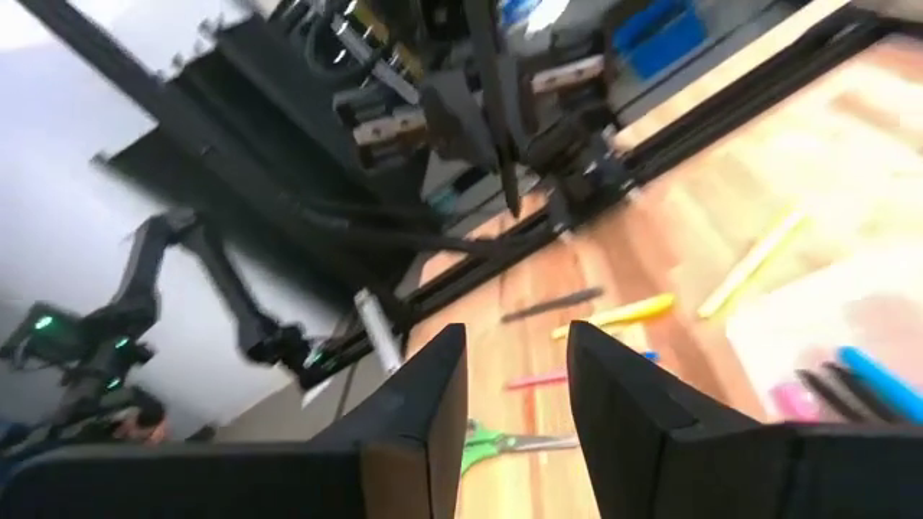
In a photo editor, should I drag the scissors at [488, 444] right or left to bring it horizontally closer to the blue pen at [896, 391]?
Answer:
right
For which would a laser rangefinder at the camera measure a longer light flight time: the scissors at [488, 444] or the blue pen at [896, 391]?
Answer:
the scissors
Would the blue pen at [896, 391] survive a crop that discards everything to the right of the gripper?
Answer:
no
